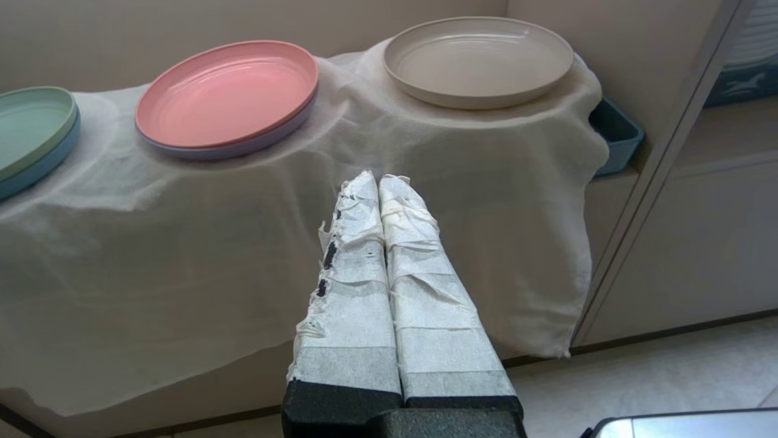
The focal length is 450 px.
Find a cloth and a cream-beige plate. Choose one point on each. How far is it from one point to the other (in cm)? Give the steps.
Cloth: pixel (101, 288), depth ≈ 41.4 cm
Cream-beige plate: pixel (468, 62), depth ≈ 50.5 cm
Offset across the image ≈ 44.1 cm
Depth offset = 50.5 - 41.4 = 9.1 cm
Total distance = sqrt(offset across the image^2 + depth offset^2) = sqrt(44.1^2 + 9.1^2) = 45.0 cm
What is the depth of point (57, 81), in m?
0.666
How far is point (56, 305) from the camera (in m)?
0.416
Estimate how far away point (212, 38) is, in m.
0.654
